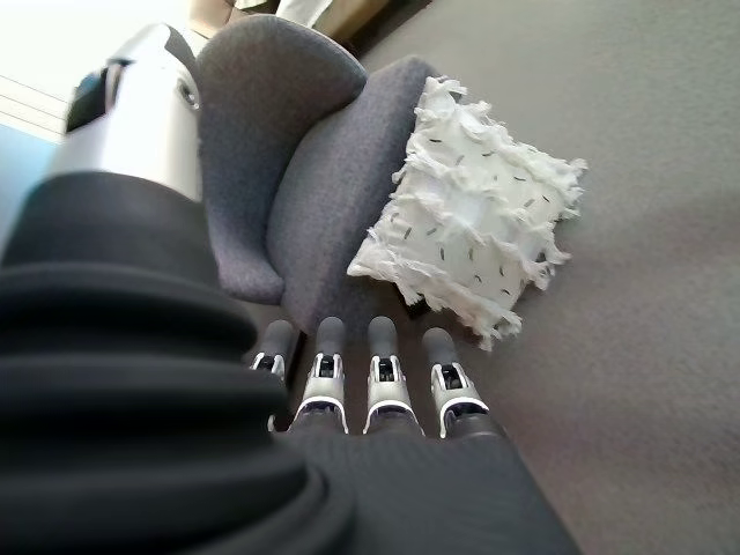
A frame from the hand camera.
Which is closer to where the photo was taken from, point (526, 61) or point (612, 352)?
point (612, 352)
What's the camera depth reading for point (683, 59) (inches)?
23.7 inches
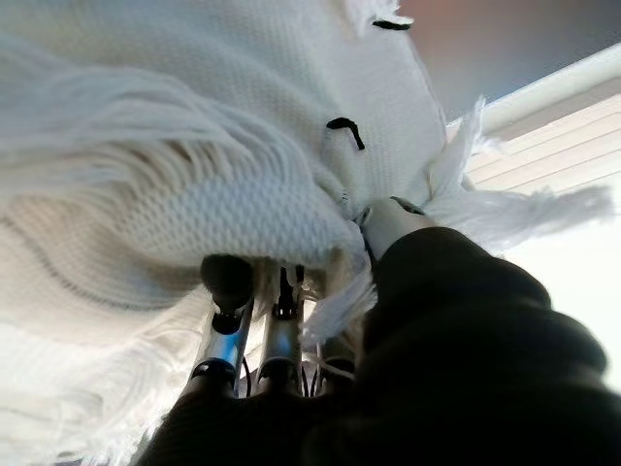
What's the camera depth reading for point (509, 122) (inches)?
45.0 inches
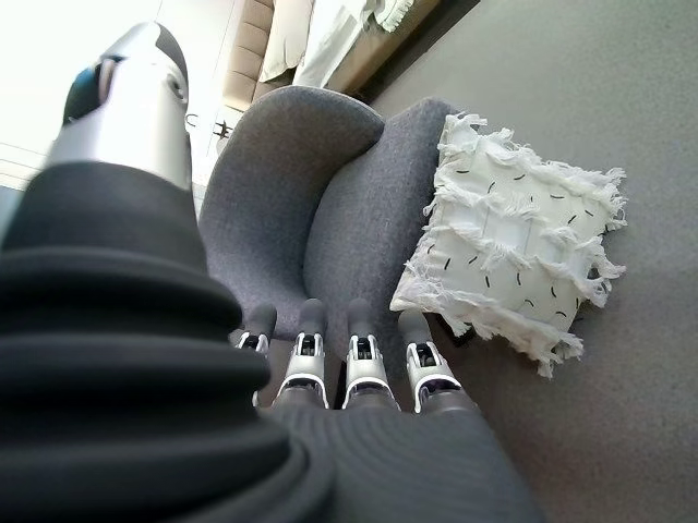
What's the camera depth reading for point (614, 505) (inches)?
21.6 inches
